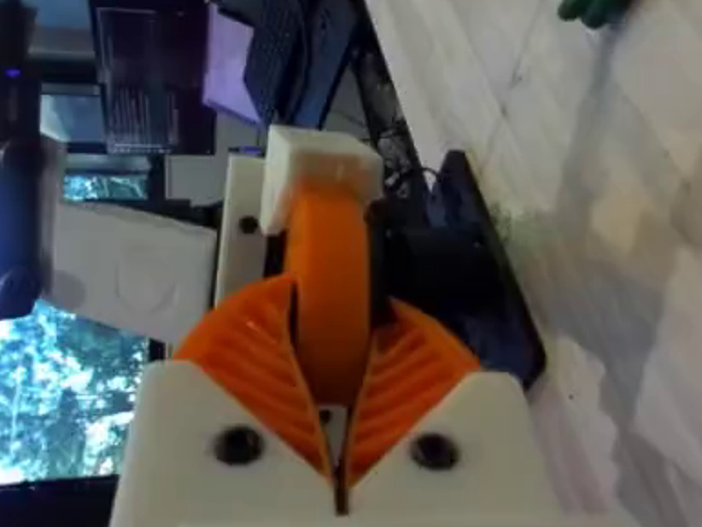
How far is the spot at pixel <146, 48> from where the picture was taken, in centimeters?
194.7 cm
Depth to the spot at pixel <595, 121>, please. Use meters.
0.375 m
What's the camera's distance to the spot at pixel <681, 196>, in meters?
0.313 m
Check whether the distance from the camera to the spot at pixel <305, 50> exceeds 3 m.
No
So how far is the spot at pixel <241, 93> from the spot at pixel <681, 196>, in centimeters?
170.5 cm
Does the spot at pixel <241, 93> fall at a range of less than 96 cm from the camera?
No
